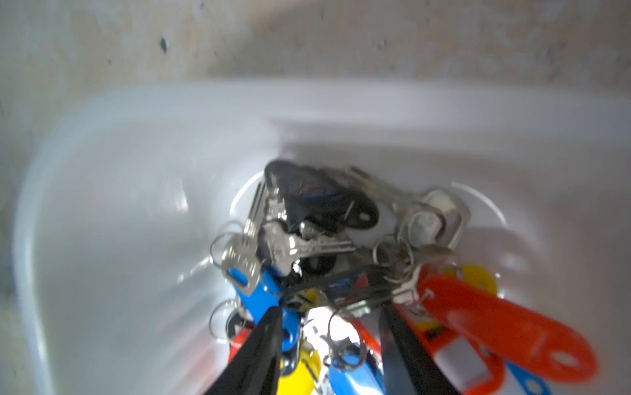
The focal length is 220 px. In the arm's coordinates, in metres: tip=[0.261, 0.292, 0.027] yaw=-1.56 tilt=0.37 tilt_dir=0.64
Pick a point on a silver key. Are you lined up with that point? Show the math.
Silver key: pixel (290, 247)
Spot straight below the gripper: (326, 312)
Gap right in the picture ≈ -0.017 m
Gap up in the picture ≈ 0.027 m
Picture right, in the arm's axes = (cos(yaw), sin(yaw)) = (cos(-1.56), sin(-1.56)) = (0.011, -1.000)
Picture up, in the arm's axes = (-sin(yaw), cos(yaw)) = (1.000, 0.011)
Move = gap right × picture right + gap up × picture up = -0.017 × (0.011, -1.000) + 0.027 × (1.000, 0.011) = (0.027, 0.017) m
New position = tip + move = (0.261, 0.292) + (0.027, 0.017) = (0.288, 0.309) m
Length of the move = √(0.027² + 0.017²) = 0.032 m
Lined up (within 0.02 m)? 0.032 ≥ 0.02, so no
